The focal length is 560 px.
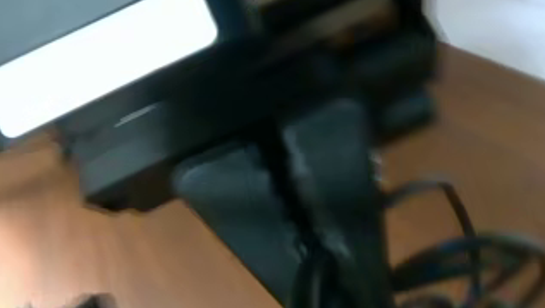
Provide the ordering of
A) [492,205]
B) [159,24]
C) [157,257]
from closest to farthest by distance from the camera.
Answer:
[159,24] → [492,205] → [157,257]

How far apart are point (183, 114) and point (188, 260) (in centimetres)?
59.1

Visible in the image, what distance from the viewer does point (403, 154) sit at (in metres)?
0.751

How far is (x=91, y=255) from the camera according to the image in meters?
0.766

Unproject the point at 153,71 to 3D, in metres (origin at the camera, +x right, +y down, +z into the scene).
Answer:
(-0.016, -0.011, 0.075)

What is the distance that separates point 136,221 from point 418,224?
39.5cm

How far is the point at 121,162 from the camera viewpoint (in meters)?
0.132

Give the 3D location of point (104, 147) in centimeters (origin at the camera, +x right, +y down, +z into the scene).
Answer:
(-4.0, -0.2, 13.4)

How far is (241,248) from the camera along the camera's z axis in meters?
0.129

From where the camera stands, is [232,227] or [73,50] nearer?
[73,50]

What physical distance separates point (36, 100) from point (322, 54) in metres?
0.074

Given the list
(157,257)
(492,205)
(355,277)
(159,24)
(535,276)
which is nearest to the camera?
(159,24)

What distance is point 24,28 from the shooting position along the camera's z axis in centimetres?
7.5

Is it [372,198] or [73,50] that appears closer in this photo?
[73,50]

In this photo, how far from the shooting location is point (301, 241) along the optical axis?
12.8 cm

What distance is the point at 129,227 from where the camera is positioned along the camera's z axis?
789 mm

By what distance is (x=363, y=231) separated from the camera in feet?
0.410

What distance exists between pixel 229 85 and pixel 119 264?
2.125 feet

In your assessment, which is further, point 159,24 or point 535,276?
point 535,276

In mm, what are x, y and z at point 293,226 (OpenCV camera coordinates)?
(5, 16, 128)

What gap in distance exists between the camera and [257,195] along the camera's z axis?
12.7cm

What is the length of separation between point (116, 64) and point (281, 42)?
6.6 cm
